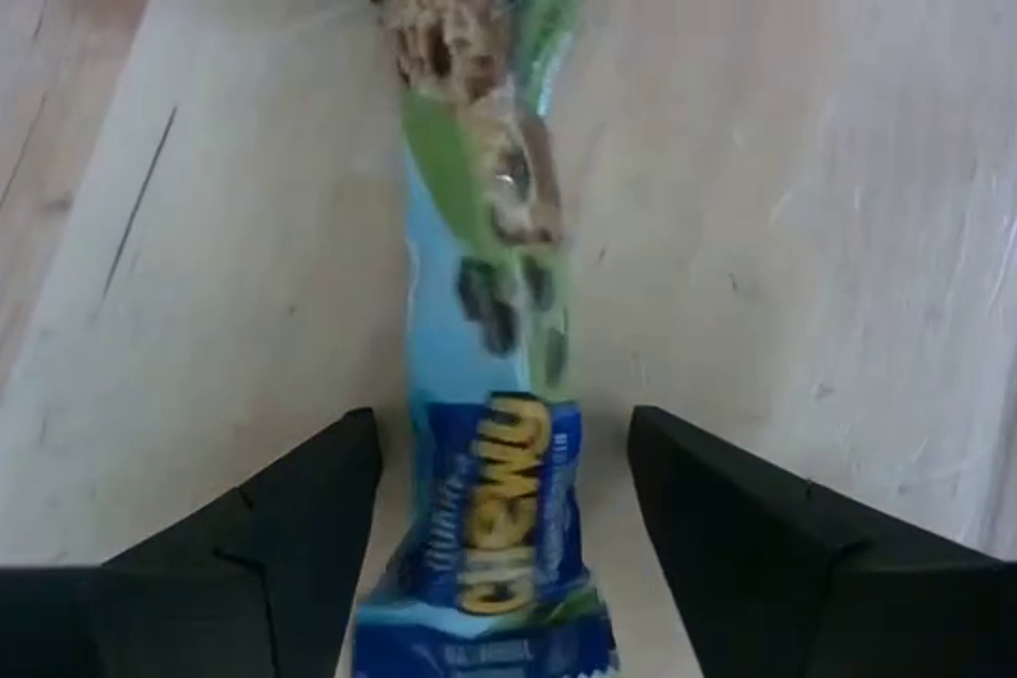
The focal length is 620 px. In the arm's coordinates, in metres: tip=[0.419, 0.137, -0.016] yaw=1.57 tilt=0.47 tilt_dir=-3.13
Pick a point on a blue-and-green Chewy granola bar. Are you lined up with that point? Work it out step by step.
Blue-and-green Chewy granola bar: at (490, 377)
Where the gripper would land: (518, 442)
Error right in the picture ≈ -0.006 m
Error up in the picture ≈ 0.011 m
Picture right, in the arm's axes = (cos(yaw), sin(yaw)) = (cos(1.57), sin(1.57)) = (0.001, 1.000)
Picture up, in the arm's axes = (-sin(yaw), cos(yaw)) = (-1.000, 0.001)
Move = error right × picture right + error up × picture up = -0.006 × (0.001, 1.000) + 0.011 × (-1.000, 0.001) = (-0.011, -0.006) m
Target = tip + move = (0.419, 0.137) + (-0.011, -0.006) = (0.408, 0.131) m
Length of the move = √((-0.011)² + (-0.006)²) = 0.013 m
Lined up (within 0.02 m)? 0.013 < 0.02, so yes
